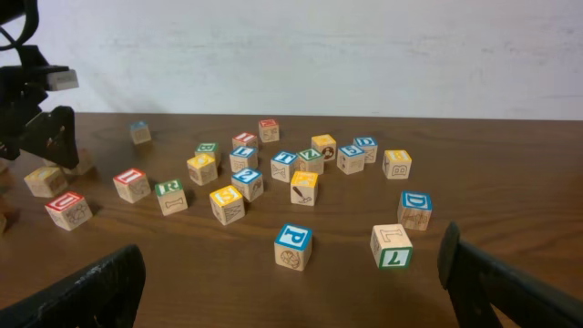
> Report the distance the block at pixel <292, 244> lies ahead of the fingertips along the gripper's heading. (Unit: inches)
6.0 in
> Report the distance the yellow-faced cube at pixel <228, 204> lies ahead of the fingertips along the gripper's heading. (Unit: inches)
8.5 in
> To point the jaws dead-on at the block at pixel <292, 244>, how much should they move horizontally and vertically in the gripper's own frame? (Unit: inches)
Right 0.1 in / down 4.6 in
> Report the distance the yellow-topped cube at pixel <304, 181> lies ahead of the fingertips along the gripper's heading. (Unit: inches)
10.0 in
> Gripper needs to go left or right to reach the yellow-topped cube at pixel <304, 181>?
Right
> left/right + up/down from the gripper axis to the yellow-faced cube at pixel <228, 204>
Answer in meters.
Left 0.070 m / down 0.112 m
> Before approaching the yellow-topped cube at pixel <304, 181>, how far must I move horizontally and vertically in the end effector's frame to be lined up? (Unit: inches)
Right 0.7 in / down 4.1 in
